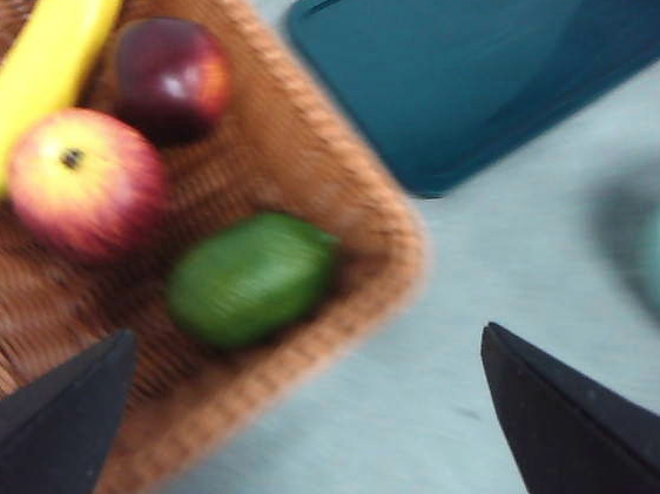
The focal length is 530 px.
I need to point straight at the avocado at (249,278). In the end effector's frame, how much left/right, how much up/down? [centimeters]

The gripper should go 2.9 cm left and 4.3 cm down.

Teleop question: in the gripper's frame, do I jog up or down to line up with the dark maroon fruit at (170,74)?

Move up.

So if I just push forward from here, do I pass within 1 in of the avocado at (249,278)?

No.

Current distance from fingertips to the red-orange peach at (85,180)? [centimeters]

Approximately 16.7 cm.

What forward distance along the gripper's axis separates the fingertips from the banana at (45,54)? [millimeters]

Around 203 mm to go.

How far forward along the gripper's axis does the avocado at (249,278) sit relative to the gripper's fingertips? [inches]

The avocado at (249,278) is 4.4 in ahead.

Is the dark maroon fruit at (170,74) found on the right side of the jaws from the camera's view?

No.

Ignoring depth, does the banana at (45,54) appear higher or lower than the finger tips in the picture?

In the picture, the banana at (45,54) appears higher than the finger tips.

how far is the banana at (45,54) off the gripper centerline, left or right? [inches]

I'd say 5.8 in left.

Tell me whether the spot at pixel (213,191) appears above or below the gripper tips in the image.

The spot at pixel (213,191) appears above the gripper tips in the image.

